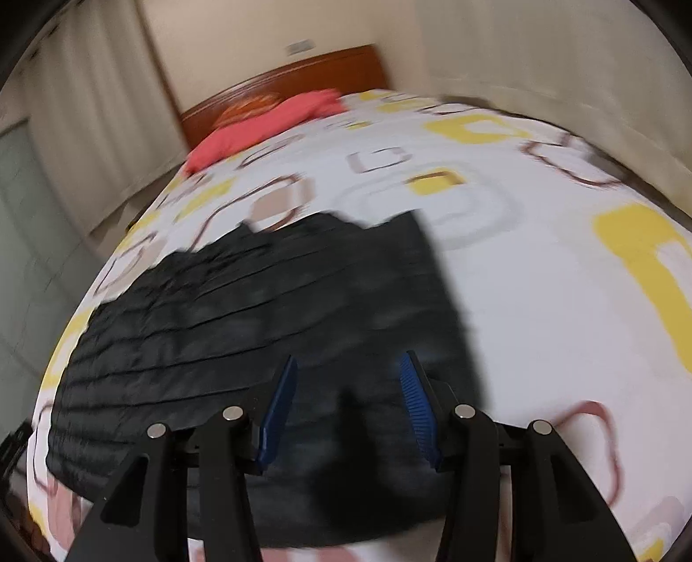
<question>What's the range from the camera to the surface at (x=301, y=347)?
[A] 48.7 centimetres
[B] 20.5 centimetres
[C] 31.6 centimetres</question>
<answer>B</answer>
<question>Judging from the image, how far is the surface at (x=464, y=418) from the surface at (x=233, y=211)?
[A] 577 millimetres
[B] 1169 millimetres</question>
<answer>A</answer>
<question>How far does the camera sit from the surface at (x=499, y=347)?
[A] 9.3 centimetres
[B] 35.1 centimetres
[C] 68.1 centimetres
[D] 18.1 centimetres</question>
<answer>D</answer>
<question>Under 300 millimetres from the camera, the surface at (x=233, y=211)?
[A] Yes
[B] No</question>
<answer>B</answer>
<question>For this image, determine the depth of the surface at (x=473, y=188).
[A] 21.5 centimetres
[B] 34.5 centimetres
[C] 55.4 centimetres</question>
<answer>B</answer>
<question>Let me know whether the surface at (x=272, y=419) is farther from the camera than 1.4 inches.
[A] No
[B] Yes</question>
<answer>B</answer>
